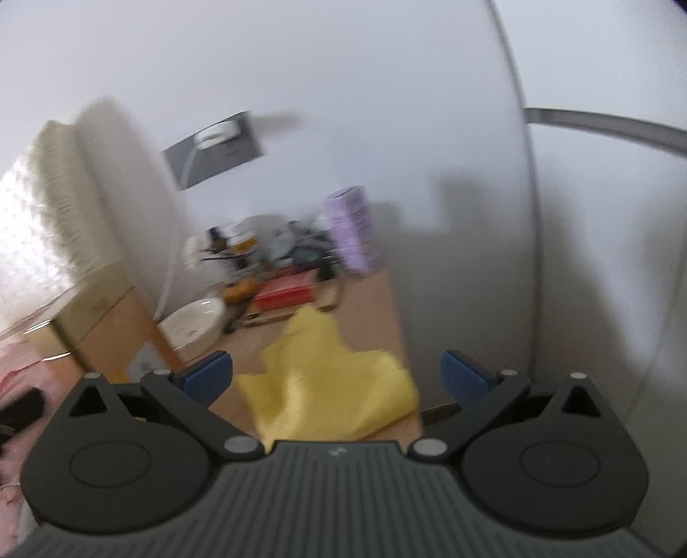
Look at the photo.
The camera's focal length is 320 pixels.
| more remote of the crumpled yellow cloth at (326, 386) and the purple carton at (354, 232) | purple carton |
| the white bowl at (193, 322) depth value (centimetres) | 47.6 |
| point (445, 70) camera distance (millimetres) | 391 |
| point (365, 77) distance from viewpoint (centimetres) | 41.2 |
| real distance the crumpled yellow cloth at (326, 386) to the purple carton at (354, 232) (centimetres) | 24.6 |
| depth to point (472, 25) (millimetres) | 352 |
